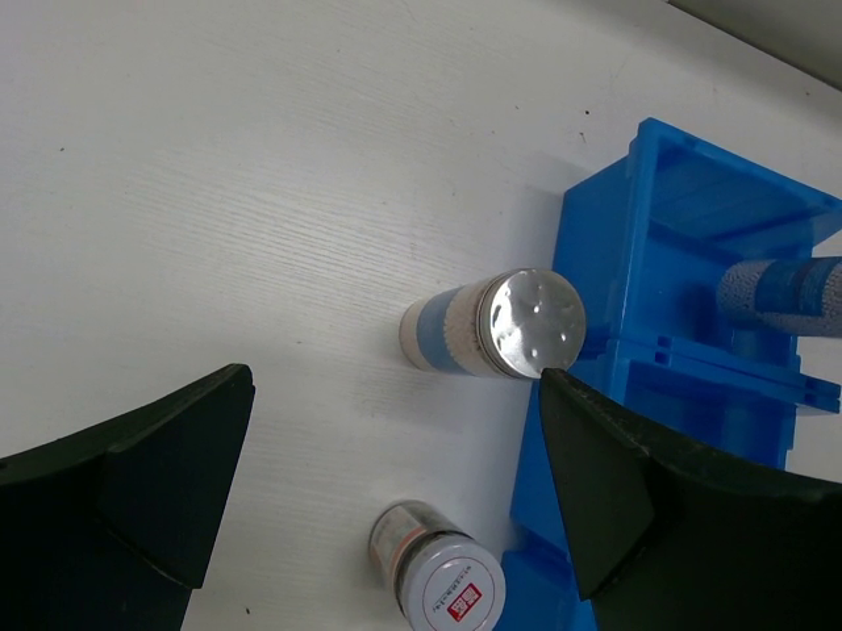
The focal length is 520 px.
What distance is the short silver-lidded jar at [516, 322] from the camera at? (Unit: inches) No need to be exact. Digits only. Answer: 10
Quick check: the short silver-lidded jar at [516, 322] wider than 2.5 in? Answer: No.
